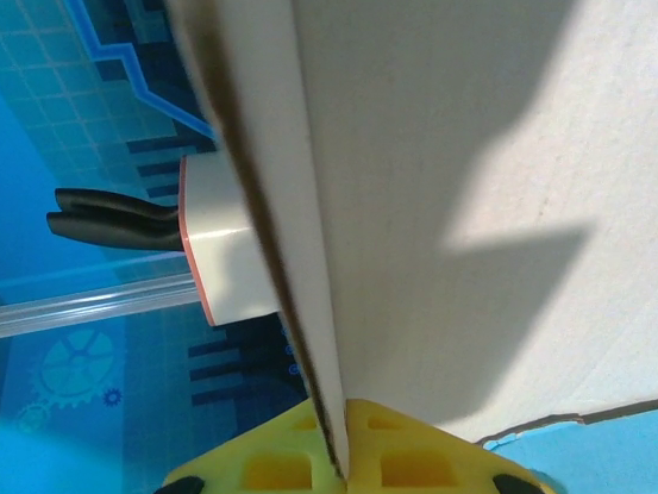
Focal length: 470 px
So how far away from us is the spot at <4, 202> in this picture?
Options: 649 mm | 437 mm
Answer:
649 mm
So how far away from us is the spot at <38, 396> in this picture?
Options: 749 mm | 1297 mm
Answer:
749 mm
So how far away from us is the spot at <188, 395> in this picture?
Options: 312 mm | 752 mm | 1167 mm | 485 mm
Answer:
752 mm
